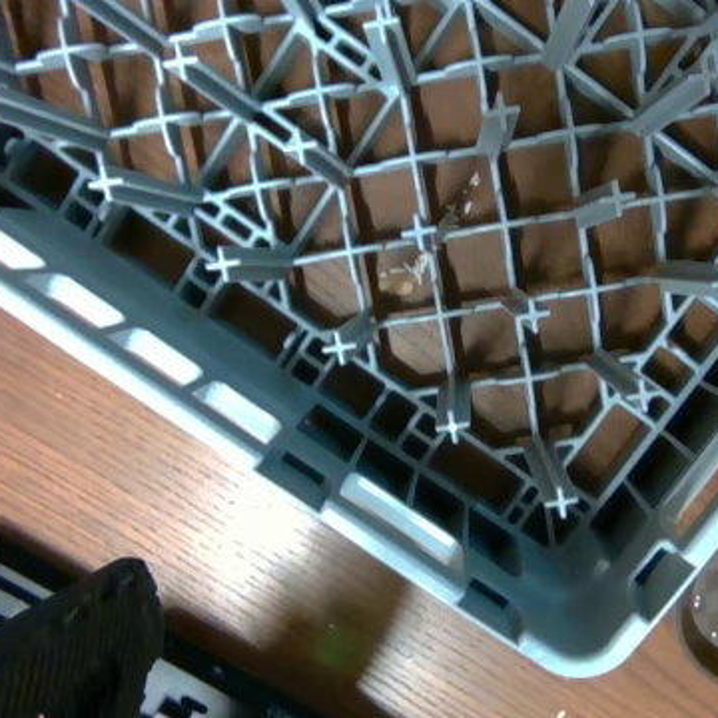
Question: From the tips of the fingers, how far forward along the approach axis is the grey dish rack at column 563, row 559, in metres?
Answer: Still 0.178 m.

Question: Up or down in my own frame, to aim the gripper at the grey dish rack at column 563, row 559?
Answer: Move down.

